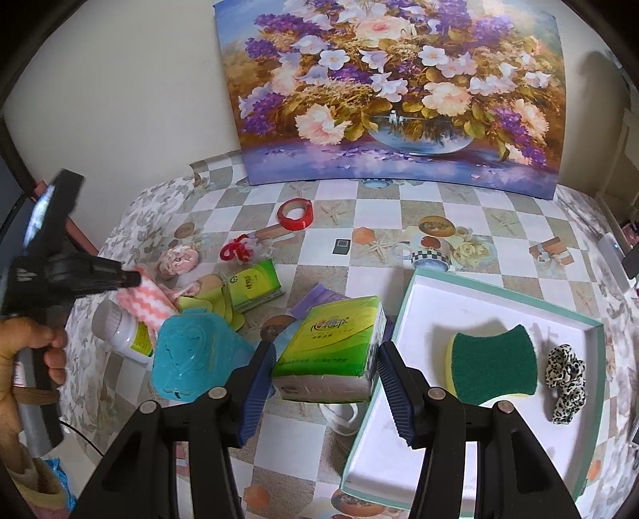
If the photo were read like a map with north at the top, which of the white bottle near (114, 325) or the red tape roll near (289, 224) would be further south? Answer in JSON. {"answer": "the white bottle"}
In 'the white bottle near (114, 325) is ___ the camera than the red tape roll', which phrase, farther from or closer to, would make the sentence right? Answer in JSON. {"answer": "closer to"}
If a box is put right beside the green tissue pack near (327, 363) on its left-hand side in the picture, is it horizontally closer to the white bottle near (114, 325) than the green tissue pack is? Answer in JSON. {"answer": "yes"}
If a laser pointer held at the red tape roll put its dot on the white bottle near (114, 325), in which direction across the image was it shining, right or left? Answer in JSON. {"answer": "left"}
